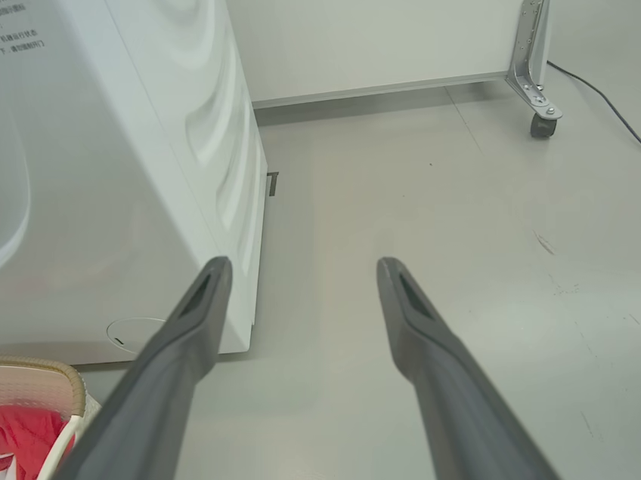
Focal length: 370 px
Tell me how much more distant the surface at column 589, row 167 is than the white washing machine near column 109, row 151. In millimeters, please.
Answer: 487 mm
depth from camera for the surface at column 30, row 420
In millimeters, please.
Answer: 405 mm
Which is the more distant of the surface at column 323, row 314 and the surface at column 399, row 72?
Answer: the surface at column 399, row 72
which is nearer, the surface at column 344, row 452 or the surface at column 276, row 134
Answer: the surface at column 344, row 452
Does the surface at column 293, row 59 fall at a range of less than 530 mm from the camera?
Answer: nope
